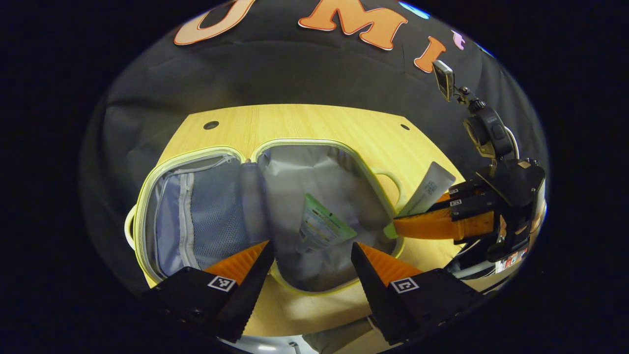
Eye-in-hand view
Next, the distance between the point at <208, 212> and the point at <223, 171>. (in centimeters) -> 9.4 centimeters
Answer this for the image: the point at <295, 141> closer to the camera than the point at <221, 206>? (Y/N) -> N
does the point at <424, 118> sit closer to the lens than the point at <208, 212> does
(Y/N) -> N
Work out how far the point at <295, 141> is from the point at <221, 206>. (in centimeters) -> 19.2 centimeters
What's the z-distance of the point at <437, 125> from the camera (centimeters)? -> 66.8 centimeters
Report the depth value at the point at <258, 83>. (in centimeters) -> 41.9 centimeters
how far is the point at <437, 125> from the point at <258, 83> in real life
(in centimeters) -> 95.9 centimeters
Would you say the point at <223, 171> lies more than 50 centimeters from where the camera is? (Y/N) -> N
